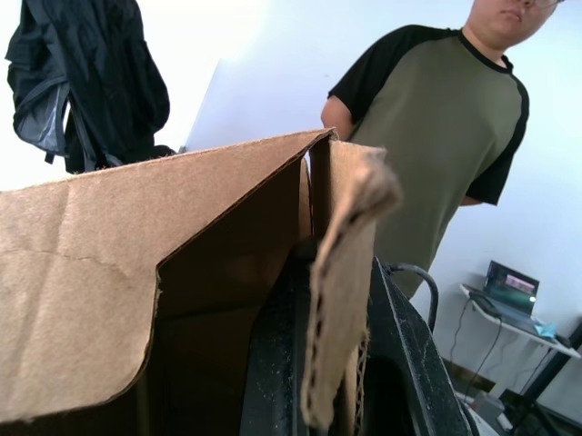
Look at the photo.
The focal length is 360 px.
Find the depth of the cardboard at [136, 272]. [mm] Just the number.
58
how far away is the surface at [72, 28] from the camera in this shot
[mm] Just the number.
856
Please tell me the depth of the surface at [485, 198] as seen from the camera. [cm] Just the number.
93.1
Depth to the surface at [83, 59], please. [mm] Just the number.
890
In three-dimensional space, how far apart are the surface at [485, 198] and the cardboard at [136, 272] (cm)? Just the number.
102.6
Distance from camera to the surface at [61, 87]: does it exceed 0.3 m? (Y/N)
Y
